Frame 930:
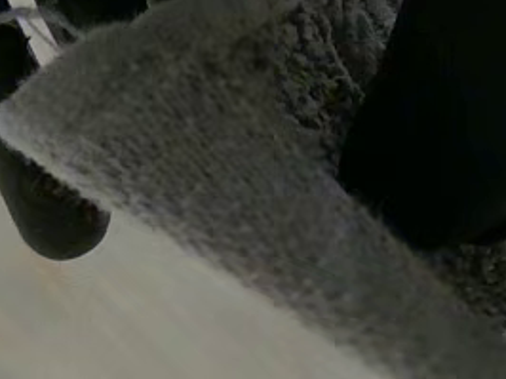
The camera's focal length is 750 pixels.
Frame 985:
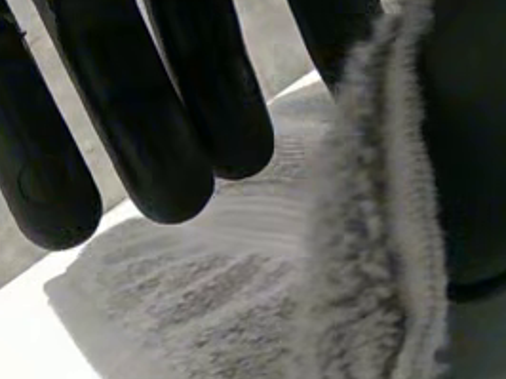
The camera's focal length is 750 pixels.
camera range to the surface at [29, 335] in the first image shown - 517 millimetres
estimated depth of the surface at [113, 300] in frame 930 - 534 millimetres
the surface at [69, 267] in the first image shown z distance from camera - 534 millimetres
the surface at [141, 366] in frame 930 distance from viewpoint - 525 millimetres
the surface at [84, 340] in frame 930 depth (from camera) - 523 millimetres
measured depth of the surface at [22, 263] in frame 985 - 592 millimetres
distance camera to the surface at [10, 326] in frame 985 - 499 millimetres
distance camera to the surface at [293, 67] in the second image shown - 684 millimetres
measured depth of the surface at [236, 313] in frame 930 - 547 millimetres
